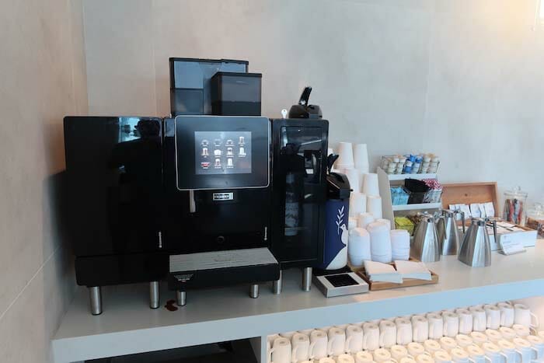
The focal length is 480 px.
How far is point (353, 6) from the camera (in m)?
2.148
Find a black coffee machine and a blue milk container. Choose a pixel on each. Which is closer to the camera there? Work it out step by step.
Black coffee machine: at (197, 191), depth ~ 147.2 cm
Blue milk container: at (336, 222), depth ~ 167.1 cm
Comparison: 147.2 < 167.1
Closer: black coffee machine
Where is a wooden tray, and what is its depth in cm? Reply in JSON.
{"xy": [392, 284], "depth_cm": 169.1}
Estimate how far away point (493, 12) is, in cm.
238.7
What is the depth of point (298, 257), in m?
1.599
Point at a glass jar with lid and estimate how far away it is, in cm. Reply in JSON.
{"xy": [514, 206], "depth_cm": 248.7}
